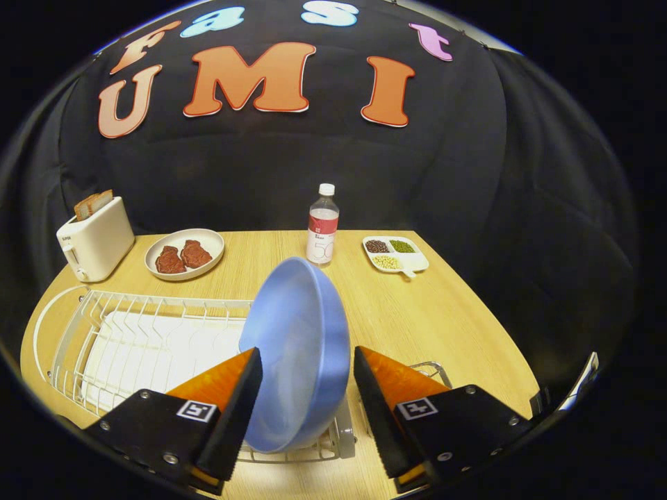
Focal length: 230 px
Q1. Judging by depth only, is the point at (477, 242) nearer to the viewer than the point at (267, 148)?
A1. No.

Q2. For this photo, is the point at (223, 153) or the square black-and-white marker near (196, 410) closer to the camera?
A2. square black-and-white marker near (196, 410)

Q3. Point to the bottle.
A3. (323, 224)

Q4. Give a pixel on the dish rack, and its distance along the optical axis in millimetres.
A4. (133, 340), 221 mm

